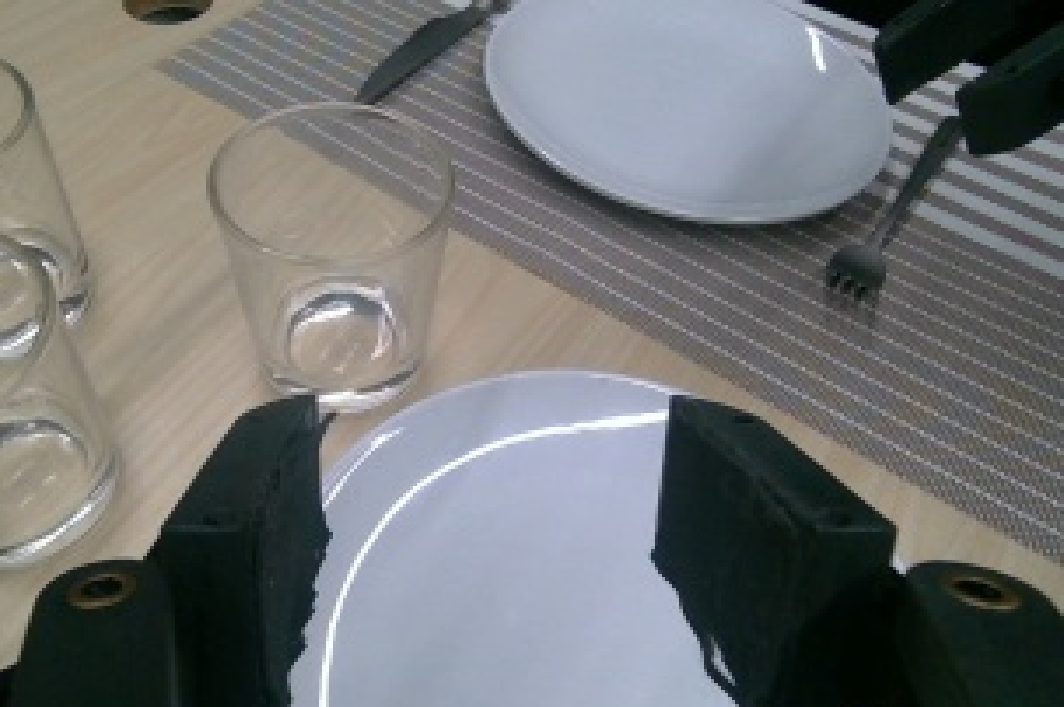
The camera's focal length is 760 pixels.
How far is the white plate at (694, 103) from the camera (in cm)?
38.3
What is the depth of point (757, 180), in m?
0.36
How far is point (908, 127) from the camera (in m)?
0.40
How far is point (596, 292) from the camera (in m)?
0.32
